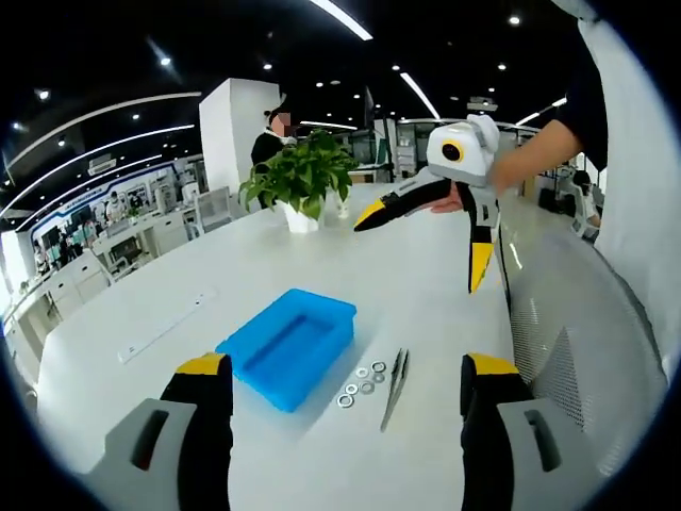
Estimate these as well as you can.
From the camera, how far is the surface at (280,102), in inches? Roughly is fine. Maybe 124 inches.
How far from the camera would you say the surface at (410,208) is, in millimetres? Somewhere near 264 millimetres.
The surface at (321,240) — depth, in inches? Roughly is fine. Around 28 inches.
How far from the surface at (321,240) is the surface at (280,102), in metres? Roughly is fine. Approximately 3.75 metres.
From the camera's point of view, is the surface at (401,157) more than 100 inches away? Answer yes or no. Yes
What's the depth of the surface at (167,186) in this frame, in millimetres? Its depth is about 2409 millimetres.
